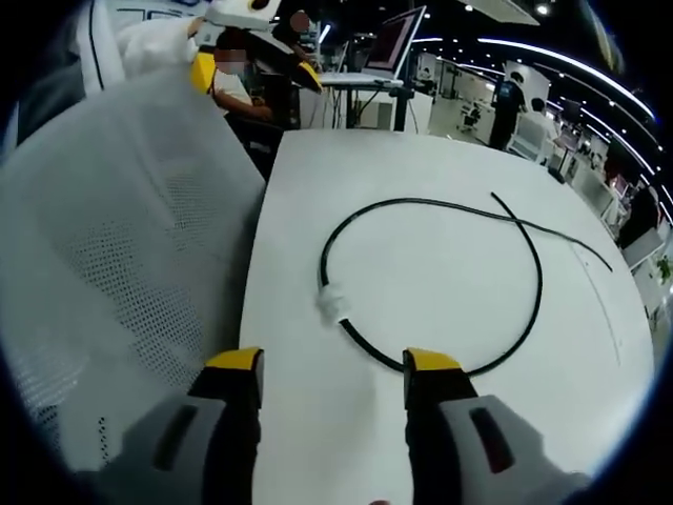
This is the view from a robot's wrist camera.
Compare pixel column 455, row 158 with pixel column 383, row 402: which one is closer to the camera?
Pixel column 383, row 402, it seems.
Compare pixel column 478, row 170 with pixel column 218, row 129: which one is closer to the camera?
Pixel column 218, row 129, it seems.
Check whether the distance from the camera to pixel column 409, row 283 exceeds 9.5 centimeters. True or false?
true
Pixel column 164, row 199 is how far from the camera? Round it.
It's about 16 centimeters away.
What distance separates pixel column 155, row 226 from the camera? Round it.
The camera is 15 centimeters from pixel column 155, row 226.
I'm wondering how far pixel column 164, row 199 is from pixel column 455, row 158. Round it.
Just about 55 centimeters.
